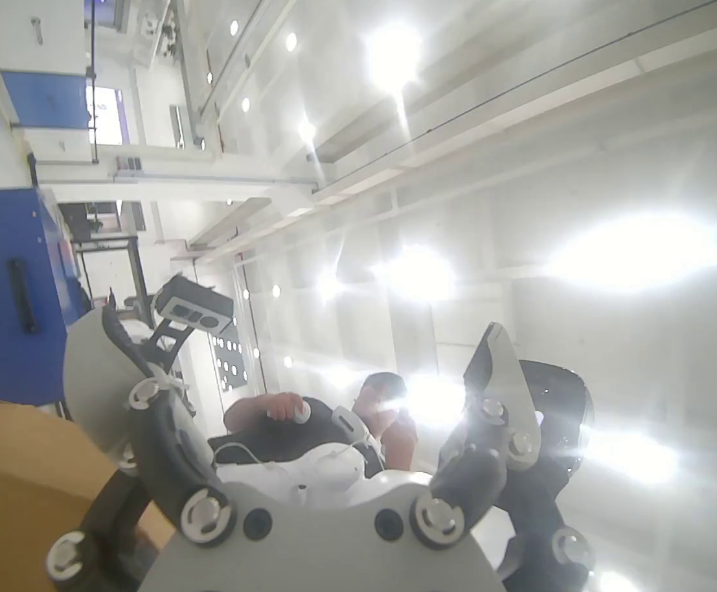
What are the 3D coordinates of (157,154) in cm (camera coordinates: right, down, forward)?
(-366.3, -259.8, 531.8)

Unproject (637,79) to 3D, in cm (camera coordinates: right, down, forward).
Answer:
(266.1, -206.4, 298.2)

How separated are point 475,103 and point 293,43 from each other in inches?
117.37

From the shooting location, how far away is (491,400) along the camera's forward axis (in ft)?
0.294

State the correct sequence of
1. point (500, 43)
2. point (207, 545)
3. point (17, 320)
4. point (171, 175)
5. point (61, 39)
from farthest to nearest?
1. point (171, 175)
2. point (500, 43)
3. point (61, 39)
4. point (17, 320)
5. point (207, 545)

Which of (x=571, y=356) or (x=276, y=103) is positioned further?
(x=276, y=103)

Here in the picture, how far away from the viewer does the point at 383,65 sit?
4279 mm

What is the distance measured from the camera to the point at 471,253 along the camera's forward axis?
4.479 meters

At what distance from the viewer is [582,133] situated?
3412 millimetres

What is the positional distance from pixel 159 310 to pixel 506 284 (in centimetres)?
447.4

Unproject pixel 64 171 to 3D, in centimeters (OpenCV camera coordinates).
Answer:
(-484.9, -209.0, 453.7)

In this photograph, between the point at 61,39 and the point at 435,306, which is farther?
the point at 435,306

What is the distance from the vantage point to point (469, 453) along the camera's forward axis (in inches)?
2.85

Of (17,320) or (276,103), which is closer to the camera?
(17,320)

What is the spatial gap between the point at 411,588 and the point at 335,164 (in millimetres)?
6396

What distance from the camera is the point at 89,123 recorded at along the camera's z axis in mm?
3958

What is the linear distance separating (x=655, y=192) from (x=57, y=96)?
670.1 cm

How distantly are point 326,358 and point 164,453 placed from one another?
21.593ft

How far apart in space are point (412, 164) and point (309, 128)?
2029 millimetres

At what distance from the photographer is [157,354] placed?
0.991 ft

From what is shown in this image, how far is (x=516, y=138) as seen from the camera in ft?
12.747

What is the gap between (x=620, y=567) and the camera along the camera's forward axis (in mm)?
3203

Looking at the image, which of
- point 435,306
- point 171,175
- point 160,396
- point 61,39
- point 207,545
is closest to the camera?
point 207,545
